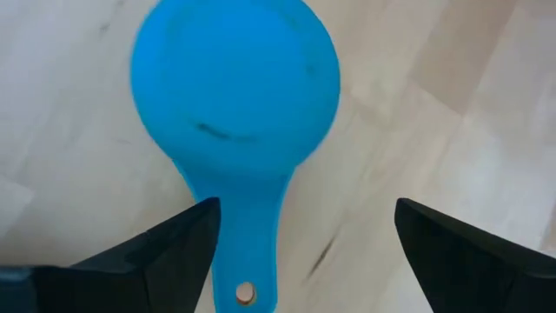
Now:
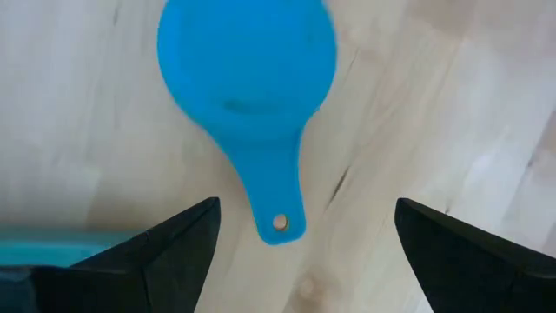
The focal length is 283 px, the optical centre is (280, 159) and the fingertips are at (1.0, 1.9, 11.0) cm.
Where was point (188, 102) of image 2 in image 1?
[158, 120]
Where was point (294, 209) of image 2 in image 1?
[265, 278]
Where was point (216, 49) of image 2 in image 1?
[202, 61]
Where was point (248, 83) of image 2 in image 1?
[233, 106]
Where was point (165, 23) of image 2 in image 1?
[148, 23]
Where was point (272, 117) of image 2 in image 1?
[254, 153]
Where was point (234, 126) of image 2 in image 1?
[207, 156]
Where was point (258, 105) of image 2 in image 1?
[240, 135]
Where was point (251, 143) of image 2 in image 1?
[224, 184]
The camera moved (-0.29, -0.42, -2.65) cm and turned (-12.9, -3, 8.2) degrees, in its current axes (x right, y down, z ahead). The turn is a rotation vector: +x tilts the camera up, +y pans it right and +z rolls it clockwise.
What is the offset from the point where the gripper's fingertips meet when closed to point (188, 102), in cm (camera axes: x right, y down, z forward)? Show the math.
Same point in image 1: (158, 120)
Lens distortion: small
Corrected for the turn = (158, 120) rotated by (12.9, 3, -8.2) degrees = (160, 72)
Disparity in y = 72 - 102 = -30 px
Pixels from centre = 72 - 159 = -87 px
Depth = (focal length × move down - pixels from centre × move ahead) / disparity = (283 × (-0.42) - (-87) × (-2.65)) / (-30) = (-118.86 - 230.55) / (-30) = -349.41 / (-30) = 11.6 cm
Right of the camera = (x - centre x) × depth / focal length = (188 - 280) × 11.6 / 283 = -3.8 cm
Down from the camera = (y - centre y) × depth / focal length = (102 - 159) × 11.6 / 283 = -2.3 cm
From the fingertips = (right, down, depth) - fingertips = (-3.8, -2.3, 11.6) - (1.0, 1.9, 11.0) = (-4.8, -4.2, 0.6) cm
Would the fingertips close on that exact spot? no
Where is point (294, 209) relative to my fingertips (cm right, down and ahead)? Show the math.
Same point in image 1: (265, 278)
Lens distortion: small
Corrected for the turn = (265, 278) rotated by (12.9, 3, -8.2) degrees = (292, 208)
Disparity in x = 292 - 294 = -2 px, too small to triangulate
Estimated depth ≈ 16.2 cm
Right of the camera = (x - centre x) × depth / focal length = (294 - 280) × 16.2 / 283 = 0.8 cm
Down from the camera = (y - centre y) × depth / focal length = (209 - 159) × 16.2 / 283 = 2.9 cm
From the fingertips = (right, down, depth) - fingertips = (0.8, 2.9, 16.2) - (1.0, 1.9, 11.0) = (-0.2, 1.0, 5.2) cm
Would the fingertips close on that exact spot? no
